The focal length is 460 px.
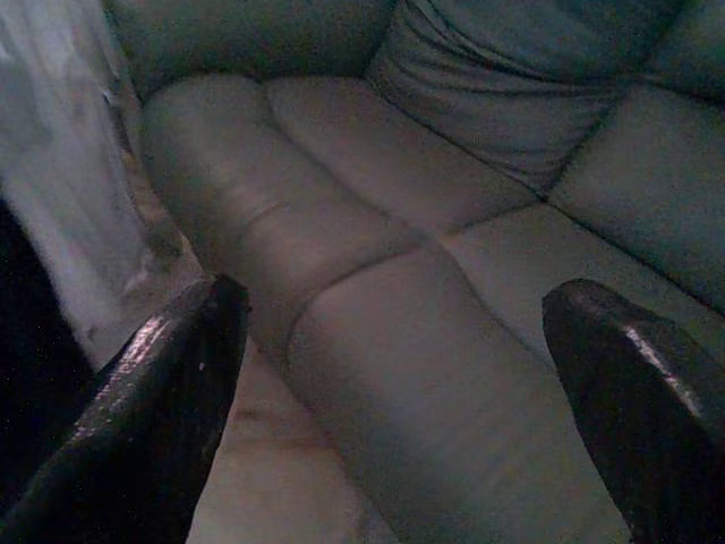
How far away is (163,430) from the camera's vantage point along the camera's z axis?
6.3cm

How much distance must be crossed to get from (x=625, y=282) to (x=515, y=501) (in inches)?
14.84

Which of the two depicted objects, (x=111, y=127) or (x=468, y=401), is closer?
(x=468, y=401)

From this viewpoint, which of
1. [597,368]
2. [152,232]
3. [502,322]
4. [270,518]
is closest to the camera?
[597,368]

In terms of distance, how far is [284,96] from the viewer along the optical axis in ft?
2.667

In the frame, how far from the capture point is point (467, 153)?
2.647ft

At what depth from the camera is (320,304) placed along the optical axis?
0.503m

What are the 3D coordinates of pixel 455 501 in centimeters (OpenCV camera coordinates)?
(8.1, 20.5, 39.8)

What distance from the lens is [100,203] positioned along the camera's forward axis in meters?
0.803

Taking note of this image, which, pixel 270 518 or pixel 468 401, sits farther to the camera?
pixel 270 518

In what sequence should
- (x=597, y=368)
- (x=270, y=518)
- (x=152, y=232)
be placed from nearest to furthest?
1. (x=597, y=368)
2. (x=270, y=518)
3. (x=152, y=232)

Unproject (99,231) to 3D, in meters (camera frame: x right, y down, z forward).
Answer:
(-0.468, -0.062, 0.808)

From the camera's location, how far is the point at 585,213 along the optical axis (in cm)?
71.9

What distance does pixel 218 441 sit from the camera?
0.081m

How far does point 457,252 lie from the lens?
602 mm

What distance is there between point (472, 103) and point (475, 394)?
545 mm

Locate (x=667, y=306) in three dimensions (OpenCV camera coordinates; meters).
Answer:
(0.401, 0.052, 0.598)

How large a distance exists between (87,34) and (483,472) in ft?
2.819

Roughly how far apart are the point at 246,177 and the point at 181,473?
1.941 feet

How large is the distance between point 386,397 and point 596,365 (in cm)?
38.5

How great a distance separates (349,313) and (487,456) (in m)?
0.193

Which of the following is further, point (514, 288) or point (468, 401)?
point (514, 288)

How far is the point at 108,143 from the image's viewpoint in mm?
825
